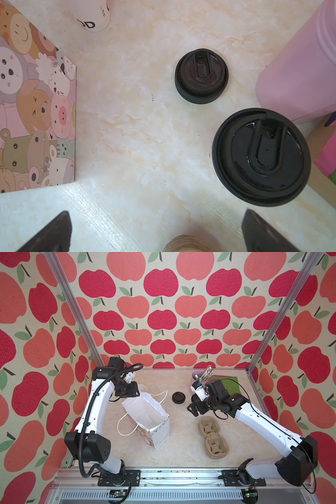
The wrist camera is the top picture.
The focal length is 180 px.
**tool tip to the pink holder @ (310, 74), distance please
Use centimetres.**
approx 22.3 centimetres

